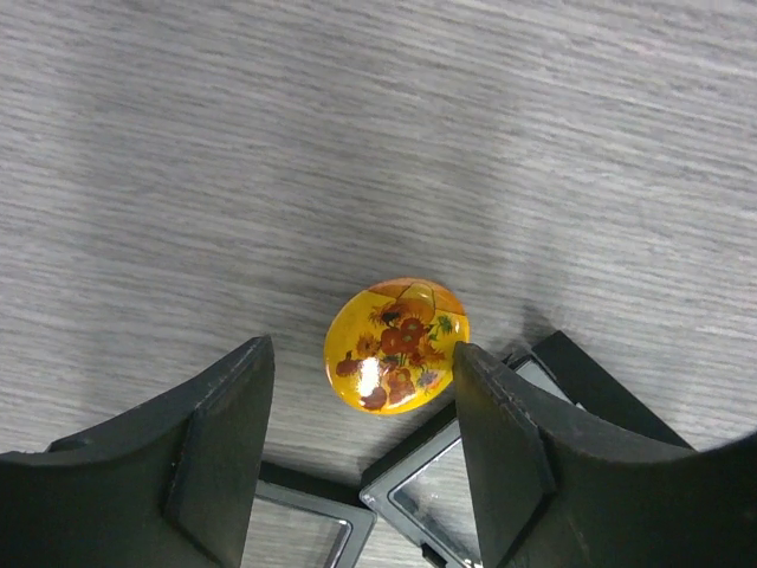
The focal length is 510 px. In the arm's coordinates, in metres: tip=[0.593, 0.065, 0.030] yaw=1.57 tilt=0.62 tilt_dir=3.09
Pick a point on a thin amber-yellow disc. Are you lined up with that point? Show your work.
Thin amber-yellow disc: pixel (400, 326)
Going straight down, the gripper lands at: (359, 348)
Gap right in the image ≈ 0.011 m
Gap up in the image ≈ 0.010 m
Image right, in the arm's axes = (cos(yaw), sin(yaw)) = (cos(1.57), sin(1.57)) = (0.001, 1.000)
Image up, in the arm's axes = (-sin(yaw), cos(yaw)) = (-1.000, 0.001)
Move = gap right * image right + gap up * image up = 0.011 * (0.001, 1.000) + 0.010 * (-1.000, 0.001) = (-0.010, 0.011) m
New position = tip + move = (0.593, 0.065) + (-0.010, 0.011) = (0.583, 0.076) m
Distance to move = sqrt((-0.010)^2 + 0.011^2) = 0.015 m
Lined up (within 0.02 m)? 0.015 < 0.02, so yes
